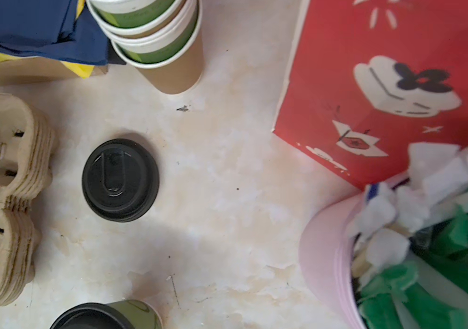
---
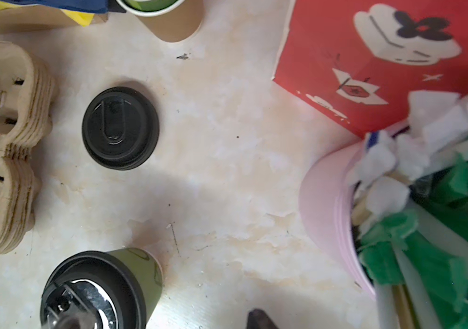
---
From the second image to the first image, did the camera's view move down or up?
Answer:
up
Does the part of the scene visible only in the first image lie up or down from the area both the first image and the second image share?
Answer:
up
